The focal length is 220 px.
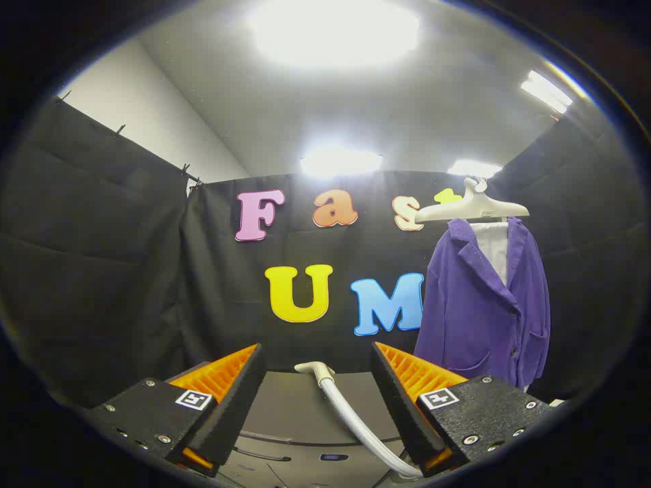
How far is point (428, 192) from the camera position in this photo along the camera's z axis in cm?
115.8

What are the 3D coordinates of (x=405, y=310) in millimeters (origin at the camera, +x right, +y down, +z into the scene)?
(372, 347, 942)

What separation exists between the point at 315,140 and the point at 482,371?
271.8 cm

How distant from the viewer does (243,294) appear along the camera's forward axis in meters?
0.968

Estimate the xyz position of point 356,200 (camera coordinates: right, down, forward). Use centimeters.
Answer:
(16.5, -26.4, 116.1)

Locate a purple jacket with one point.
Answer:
(488, 306)

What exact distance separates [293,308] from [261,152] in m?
2.347

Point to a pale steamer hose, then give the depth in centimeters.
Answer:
[351,416], 23.2 centimeters

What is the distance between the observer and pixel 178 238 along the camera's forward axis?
100.4 centimetres

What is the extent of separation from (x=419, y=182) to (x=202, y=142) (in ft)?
6.095

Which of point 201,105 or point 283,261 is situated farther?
point 201,105

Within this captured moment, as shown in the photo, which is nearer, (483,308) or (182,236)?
(483,308)

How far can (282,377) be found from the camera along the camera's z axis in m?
0.446

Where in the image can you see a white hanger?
(473,207)

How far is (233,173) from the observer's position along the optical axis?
2414mm

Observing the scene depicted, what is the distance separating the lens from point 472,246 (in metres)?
0.422

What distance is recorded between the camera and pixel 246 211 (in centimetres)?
113.5

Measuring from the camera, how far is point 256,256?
1052 millimetres

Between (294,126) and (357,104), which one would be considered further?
(294,126)

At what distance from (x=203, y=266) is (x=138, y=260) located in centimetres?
34.1
